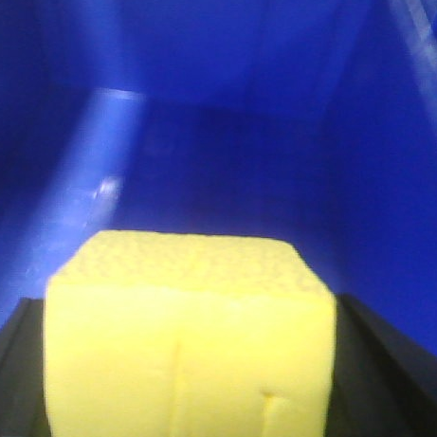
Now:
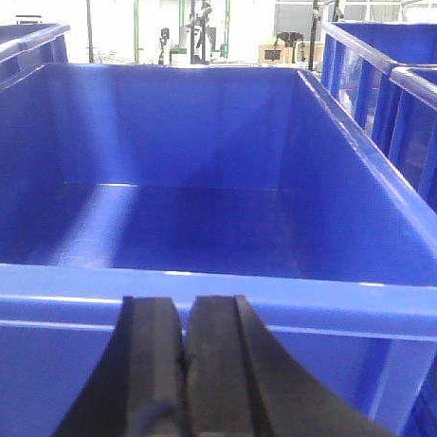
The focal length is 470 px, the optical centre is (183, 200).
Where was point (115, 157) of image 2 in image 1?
[117, 58]
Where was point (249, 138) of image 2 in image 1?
[298, 55]
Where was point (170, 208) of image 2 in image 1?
[183, 141]
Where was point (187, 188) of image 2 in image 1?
[207, 106]
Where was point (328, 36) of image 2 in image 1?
out of view
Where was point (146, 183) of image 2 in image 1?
[155, 94]
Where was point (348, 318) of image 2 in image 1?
out of view
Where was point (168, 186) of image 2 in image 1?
[183, 100]
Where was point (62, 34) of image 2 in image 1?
out of view
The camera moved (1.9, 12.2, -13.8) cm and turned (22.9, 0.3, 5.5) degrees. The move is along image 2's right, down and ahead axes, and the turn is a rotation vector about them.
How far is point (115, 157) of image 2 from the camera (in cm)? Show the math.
Same point in image 1: (117, 58)
Lens distortion: small
Corrected for the turn = (117, 58) rotated by (-22.9, -0.3, -5.5) degrees = (113, 257)
Shift in y = 257 - 157 = 100 px
Pixels from centre = 257 - 200 = 57 px
Depth = (focal length * move down - pixels from centre * move ahead) / shift = (470 * 12.2 - 57 * (-13.8)) / 100 = (5734 - (-786.6)) / 100 = 6520.6 / 100 = 65.2 cm
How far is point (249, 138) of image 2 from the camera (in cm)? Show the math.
Same point in image 1: (298, 55)
Lens distortion: small
Corrected for the turn = (298, 55) rotated by (-22.9, -0.3, -5.5) degrees = (285, 237)
Shift in y = 237 - 138 = 99 px
Pixels from centre = 237 - 200 = 37 px
Depth = (focal length * move down - pixels from centre * move ahead) / shift = (470 * 12.2 - 37 * (-13.8)) / 99 = (5734 - (-510.6)) / 99 = 6244.6 / 99 = 63.1 cm
